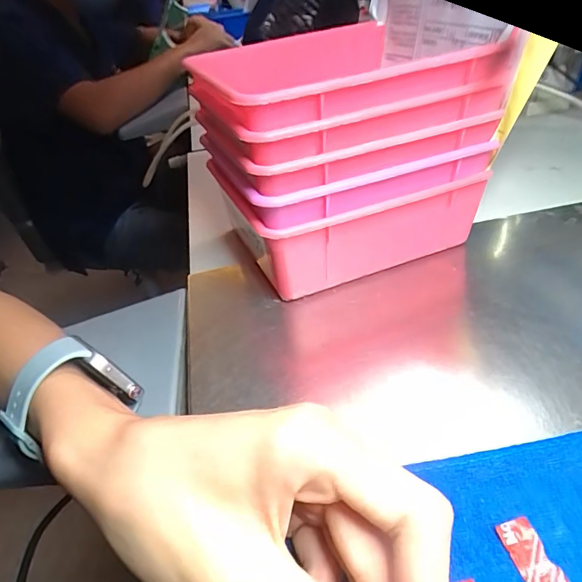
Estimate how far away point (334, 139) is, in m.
0.245
